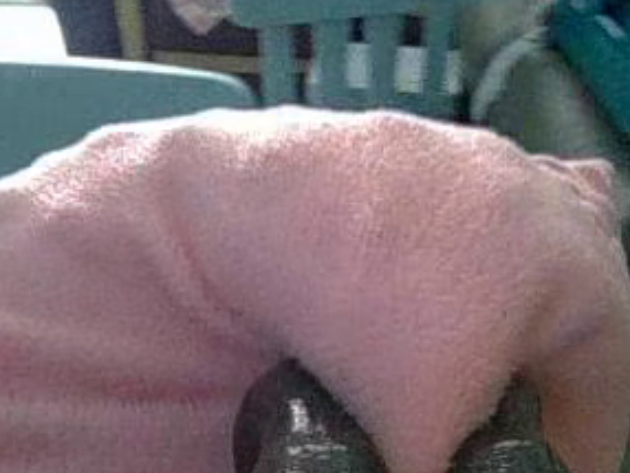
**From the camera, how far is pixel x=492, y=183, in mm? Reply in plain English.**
The range from the camera to pixel x=492, y=183 is 91 mm.

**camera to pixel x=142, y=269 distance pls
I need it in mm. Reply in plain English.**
The depth of pixel x=142, y=269 is 110 mm.

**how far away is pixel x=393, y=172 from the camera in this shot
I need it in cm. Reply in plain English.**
The range from the camera to pixel x=393, y=172 is 9.3 cm.

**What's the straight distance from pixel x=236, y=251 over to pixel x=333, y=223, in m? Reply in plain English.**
Taking depth into account, pixel x=236, y=251 and pixel x=333, y=223 are 0.013 m apart.

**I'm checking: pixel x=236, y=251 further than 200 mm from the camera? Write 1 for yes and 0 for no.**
0

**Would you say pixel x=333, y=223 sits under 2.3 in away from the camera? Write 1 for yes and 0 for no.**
0

